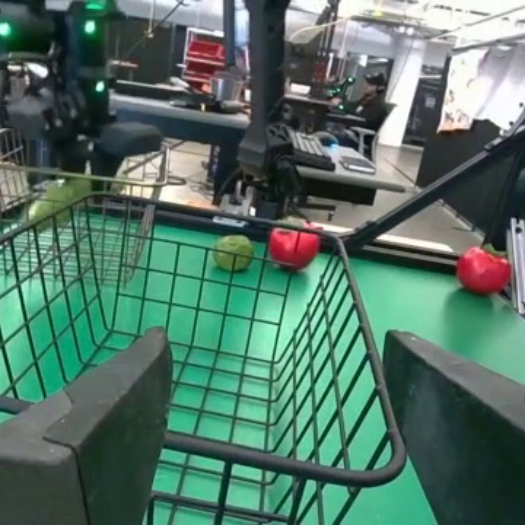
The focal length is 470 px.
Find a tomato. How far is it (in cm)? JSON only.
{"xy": [484, 270], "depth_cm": 65.6}
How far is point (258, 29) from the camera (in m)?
0.617
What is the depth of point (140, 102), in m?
1.095
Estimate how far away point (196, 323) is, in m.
0.457
